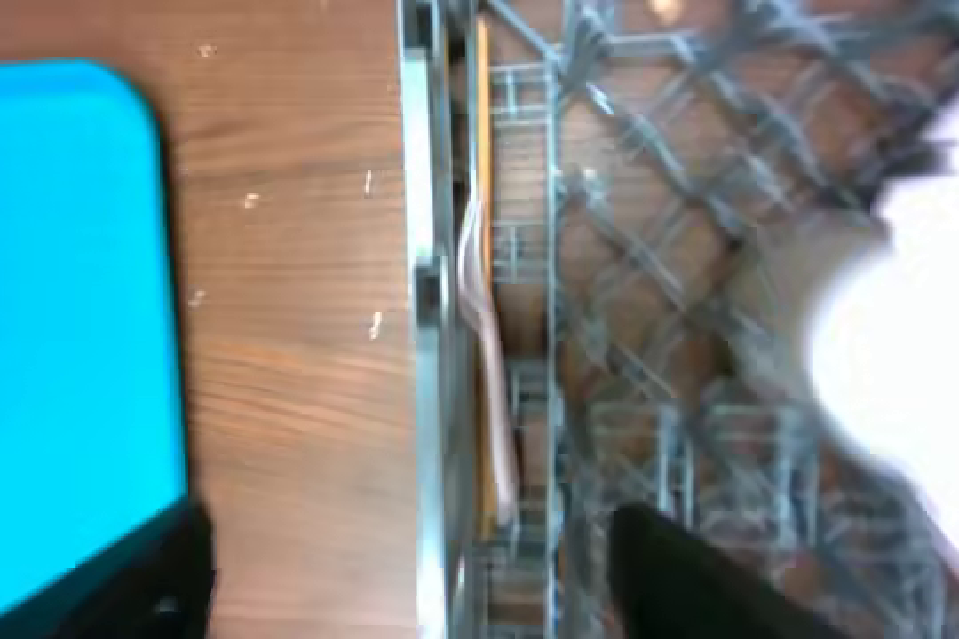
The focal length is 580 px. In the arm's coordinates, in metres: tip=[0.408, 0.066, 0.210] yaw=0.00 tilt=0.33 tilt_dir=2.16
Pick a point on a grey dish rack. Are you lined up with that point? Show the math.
Grey dish rack: at (702, 118)
Going straight down, the gripper lands at: (484, 338)
Offset right in the image ≈ 0.095 m
Offset up in the image ≈ 0.100 m
Image right, in the arm's axes = (cos(yaw), sin(yaw)) = (cos(0.00), sin(0.00)) = (1.000, 0.000)
Image up, in the arm's axes = (-sin(yaw), cos(yaw)) = (0.000, 1.000)
Move = offset right × image right + offset up × image up = 0.095 × (1.000, 0.000) + 0.100 × (0.000, 1.000) = (0.095, 0.100) m
Target = tip + move = (0.408, 0.066) + (0.095, 0.100) = (0.503, 0.166) m
Length of the move = √(0.095² + 0.100²) = 0.138 m
Lined up (within 0.02 m)? 0.138 ≥ 0.02, so no
